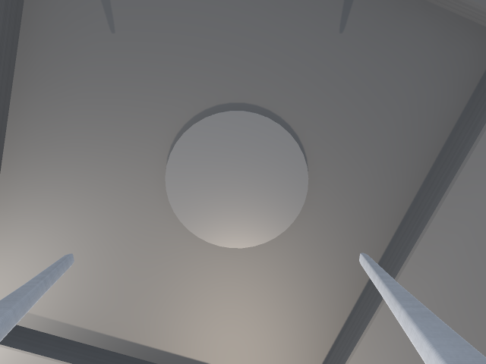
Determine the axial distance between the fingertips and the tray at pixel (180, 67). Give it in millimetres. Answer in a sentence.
Depth-wise, along the approach, the tray lies in front of the fingers by 81 mm.
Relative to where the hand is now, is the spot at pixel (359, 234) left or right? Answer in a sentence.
Relative to the end effector, the spot at pixel (359, 234) falls on the right.
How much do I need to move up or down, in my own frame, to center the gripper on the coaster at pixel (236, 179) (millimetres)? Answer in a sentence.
The up/down offset of the coaster from the tool axis, in the gripper frame, is 8 mm up.
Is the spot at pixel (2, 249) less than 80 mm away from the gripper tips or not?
no
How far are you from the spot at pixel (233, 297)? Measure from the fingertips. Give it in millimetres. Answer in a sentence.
The distance separating the spot at pixel (233, 297) from the fingertips is 112 mm.
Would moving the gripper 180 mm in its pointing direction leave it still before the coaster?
no
